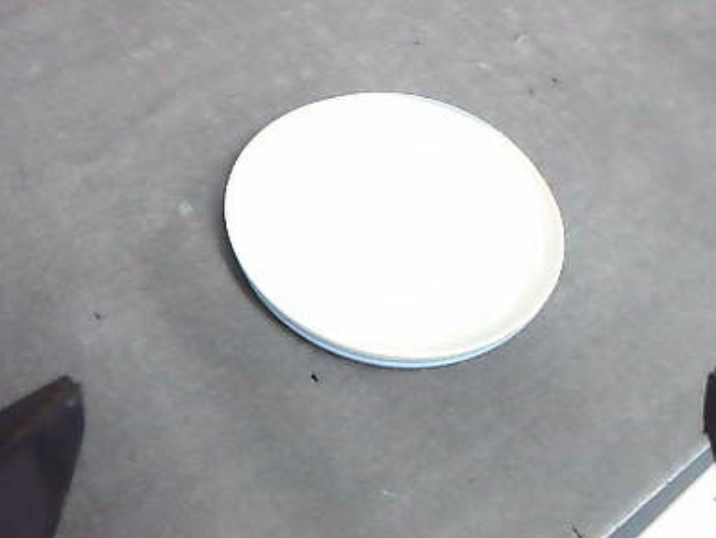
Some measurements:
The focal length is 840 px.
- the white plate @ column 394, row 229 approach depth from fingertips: 0.377 meters
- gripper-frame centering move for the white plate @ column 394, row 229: 0.004 meters to the left, then 0.133 meters down
